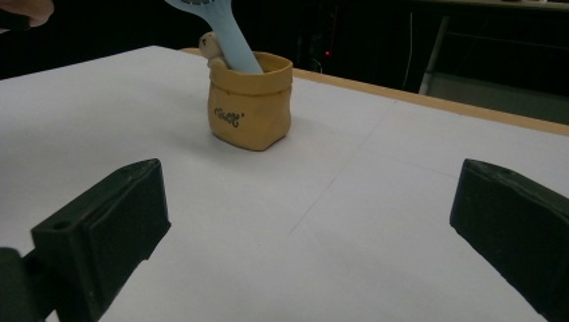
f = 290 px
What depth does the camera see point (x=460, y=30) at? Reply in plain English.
Point (x=460, y=30) has a depth from the camera of 140.2cm.
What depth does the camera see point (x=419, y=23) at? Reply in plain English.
Point (x=419, y=23) has a depth from the camera of 143.8cm.
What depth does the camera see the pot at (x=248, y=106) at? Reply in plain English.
The pot at (x=248, y=106) has a depth from the camera of 25.7cm.
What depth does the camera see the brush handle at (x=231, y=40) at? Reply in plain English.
The brush handle at (x=231, y=40) has a depth from the camera of 24.3cm.
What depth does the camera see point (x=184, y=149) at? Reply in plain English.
Point (x=184, y=149) has a depth from the camera of 28.5cm.
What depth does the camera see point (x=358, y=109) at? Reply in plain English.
Point (x=358, y=109) has a depth from the camera of 37.3cm.
